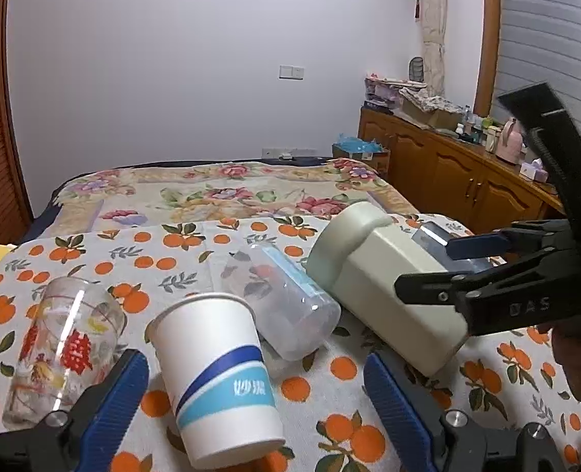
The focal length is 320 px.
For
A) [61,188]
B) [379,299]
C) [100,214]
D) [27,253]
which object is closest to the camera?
[379,299]

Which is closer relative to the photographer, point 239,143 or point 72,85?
point 72,85

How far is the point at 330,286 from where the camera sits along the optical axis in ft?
0.806

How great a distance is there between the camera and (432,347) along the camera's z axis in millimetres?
189

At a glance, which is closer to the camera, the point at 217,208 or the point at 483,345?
the point at 483,345

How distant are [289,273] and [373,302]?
0.065 metres

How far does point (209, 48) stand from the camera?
67.23 inches

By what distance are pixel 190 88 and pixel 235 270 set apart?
6.400ft

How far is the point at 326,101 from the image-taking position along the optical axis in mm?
2174

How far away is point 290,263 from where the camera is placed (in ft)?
0.765

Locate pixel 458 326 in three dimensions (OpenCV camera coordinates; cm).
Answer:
(11.4, 5.7, 18.4)

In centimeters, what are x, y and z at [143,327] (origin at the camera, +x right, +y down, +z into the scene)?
(-11.6, 7.2, 22.3)

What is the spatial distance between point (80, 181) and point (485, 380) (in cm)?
137.8

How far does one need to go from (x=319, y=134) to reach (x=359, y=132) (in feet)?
1.090

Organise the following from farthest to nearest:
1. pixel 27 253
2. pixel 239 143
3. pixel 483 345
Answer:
pixel 239 143, pixel 27 253, pixel 483 345

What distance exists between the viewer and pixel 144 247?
0.316 metres

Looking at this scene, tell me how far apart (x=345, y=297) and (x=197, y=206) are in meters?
0.849

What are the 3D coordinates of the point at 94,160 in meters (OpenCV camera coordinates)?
(-1.294, -0.544, 1.780)

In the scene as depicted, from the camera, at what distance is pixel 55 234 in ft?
2.305

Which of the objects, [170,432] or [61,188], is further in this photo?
[61,188]

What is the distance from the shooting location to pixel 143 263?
293 millimetres

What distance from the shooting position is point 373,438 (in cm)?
16.9

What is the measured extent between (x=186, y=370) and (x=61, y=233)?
0.824m
